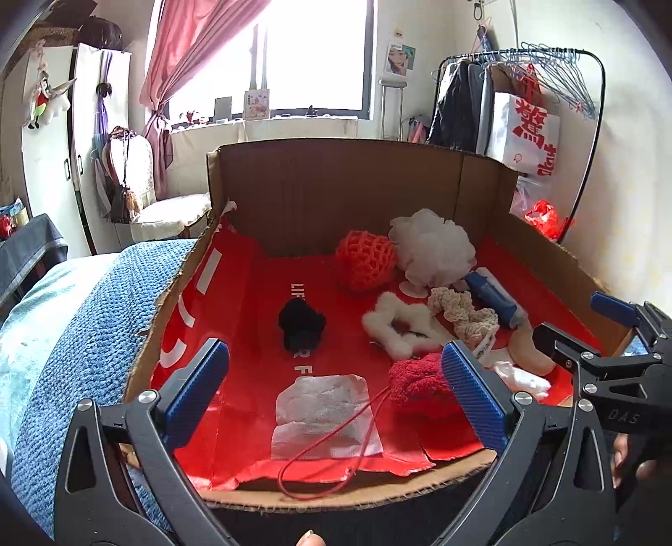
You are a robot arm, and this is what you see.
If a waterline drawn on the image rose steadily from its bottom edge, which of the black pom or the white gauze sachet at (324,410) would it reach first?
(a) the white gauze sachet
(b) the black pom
a

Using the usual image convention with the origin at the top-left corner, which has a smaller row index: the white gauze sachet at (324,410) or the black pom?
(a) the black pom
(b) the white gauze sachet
a

